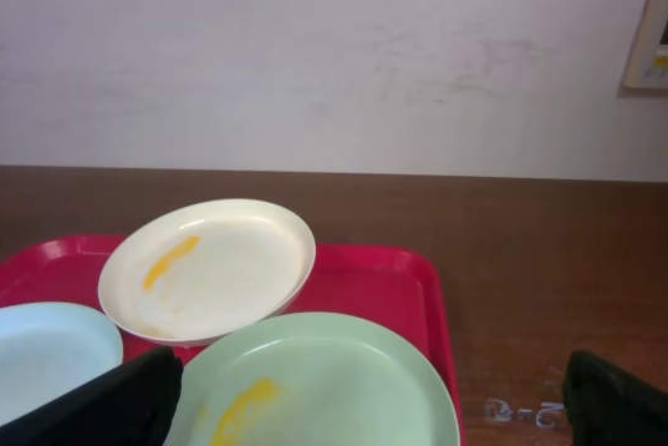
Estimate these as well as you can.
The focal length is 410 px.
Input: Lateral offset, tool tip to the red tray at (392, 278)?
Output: Around 0.021 m to the right.
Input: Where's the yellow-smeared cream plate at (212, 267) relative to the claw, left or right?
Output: My answer: left.
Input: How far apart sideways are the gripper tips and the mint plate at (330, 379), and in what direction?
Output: 0.029 m to the left, roughly.
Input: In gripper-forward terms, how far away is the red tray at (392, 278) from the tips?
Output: 0.267 m in the pointing direction.
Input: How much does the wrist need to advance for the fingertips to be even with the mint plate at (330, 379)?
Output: I'd say 0.142 m.
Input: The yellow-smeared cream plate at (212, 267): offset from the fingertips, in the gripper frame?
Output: Go 0.155 m to the left, 0.133 m down and 0.264 m forward.
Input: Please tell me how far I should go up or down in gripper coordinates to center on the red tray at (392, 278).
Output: The TCP, moving up or down in the gripper frame to center on the red tray at (392, 278), needs to go 0.146 m down.
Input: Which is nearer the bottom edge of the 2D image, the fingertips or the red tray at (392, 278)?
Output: The fingertips are nearer the bottom of the 2D image than the red tray at (392, 278).
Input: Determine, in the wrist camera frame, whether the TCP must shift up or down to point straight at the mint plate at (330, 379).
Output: Down, in the image.
